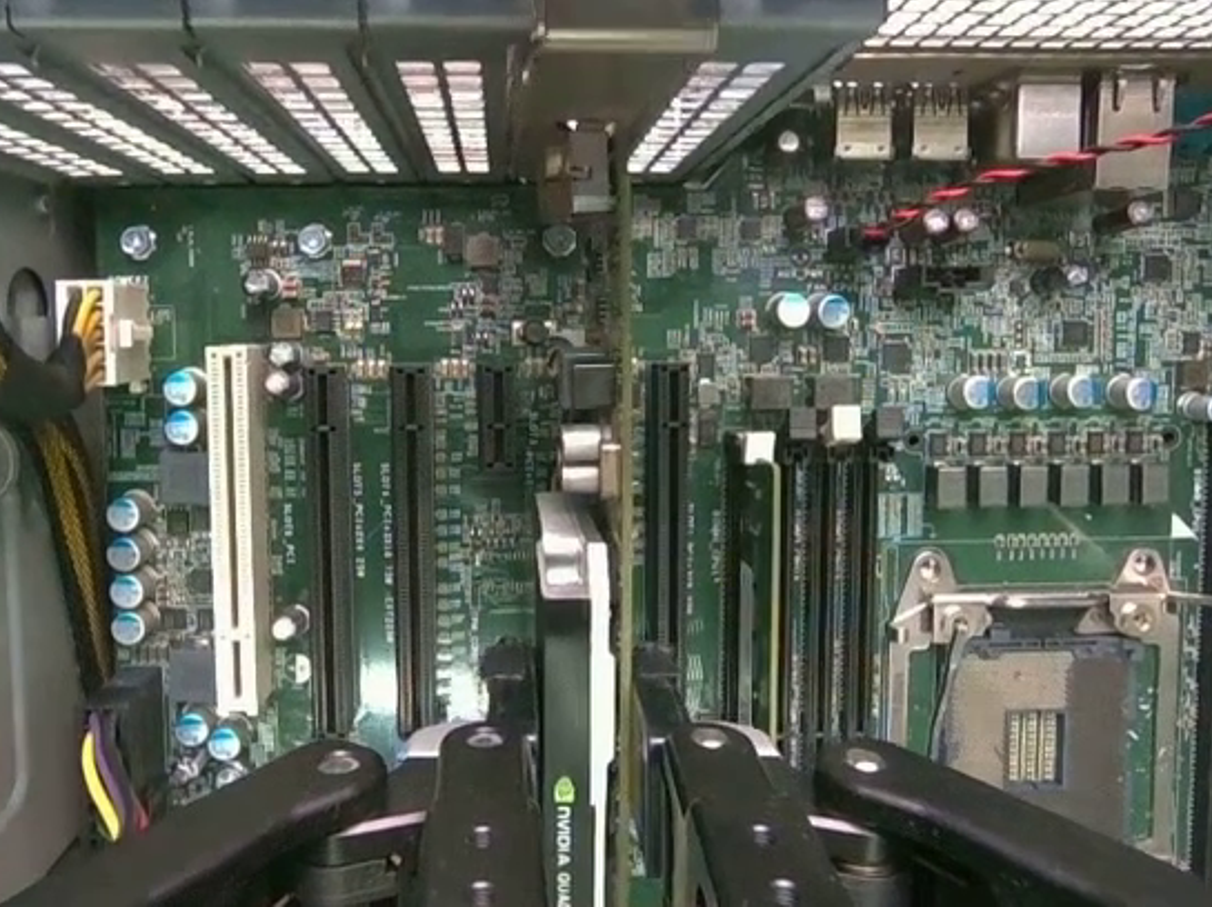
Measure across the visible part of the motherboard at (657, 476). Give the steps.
True size ≈ 27.3 cm
Endpoints: (109, 447), (1201, 505)
Size in the image = √((1201 - 109)² + (505 - 447)²) = 1094 px
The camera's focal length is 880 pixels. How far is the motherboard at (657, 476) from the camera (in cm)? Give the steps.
Depth = focal length × true size / size in the image = 880 × 27.3 / 1094 = 22.0 cm
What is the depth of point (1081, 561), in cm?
22.0
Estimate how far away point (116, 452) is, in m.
0.208
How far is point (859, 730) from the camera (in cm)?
21.8
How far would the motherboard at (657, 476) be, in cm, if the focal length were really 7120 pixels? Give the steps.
Depth = focal length × true size / size in the image = 7120 × 27.3 / 1094 = 177.7 cm
